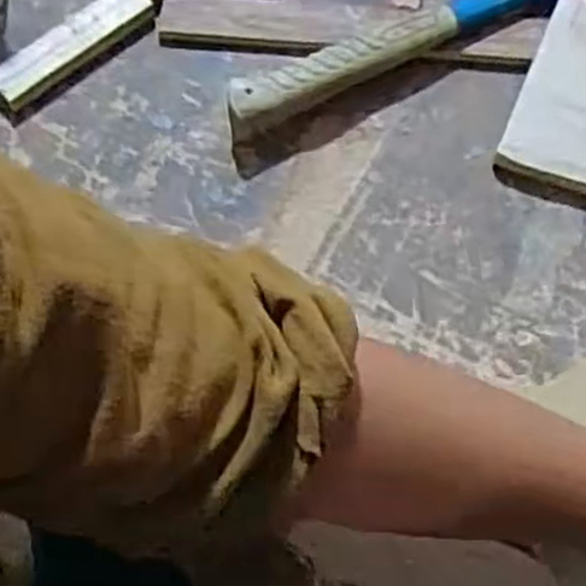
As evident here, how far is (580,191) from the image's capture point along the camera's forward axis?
1.745 feet

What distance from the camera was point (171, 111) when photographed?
1.827 feet

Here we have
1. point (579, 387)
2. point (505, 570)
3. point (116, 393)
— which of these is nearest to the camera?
point (116, 393)

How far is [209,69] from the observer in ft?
1.854

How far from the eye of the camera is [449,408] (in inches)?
14.87

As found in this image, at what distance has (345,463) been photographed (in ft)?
1.205

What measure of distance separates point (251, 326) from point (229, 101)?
0.249 meters

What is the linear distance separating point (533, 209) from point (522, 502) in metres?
0.206

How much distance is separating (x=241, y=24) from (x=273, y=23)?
0.066ft

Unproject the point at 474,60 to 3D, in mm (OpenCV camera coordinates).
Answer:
(114, -145, 565)

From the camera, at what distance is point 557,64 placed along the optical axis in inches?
21.50

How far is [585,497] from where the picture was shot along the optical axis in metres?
0.392

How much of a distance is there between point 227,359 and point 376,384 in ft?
0.273

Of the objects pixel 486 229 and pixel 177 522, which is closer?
pixel 177 522

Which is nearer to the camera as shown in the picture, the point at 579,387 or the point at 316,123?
the point at 579,387

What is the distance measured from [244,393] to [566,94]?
0.330m

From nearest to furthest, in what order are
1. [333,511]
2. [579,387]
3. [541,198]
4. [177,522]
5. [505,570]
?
[177,522] < [333,511] < [579,387] < [541,198] < [505,570]

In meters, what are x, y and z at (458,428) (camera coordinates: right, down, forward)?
(0.070, 0.057, 0.379)

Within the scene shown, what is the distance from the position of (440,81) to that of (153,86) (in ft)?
0.592

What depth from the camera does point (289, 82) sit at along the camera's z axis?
529 mm

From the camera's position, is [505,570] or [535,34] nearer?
[535,34]

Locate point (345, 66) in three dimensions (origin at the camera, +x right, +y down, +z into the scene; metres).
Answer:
(0.031, -0.135, 0.536)

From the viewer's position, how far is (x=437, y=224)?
53.1cm
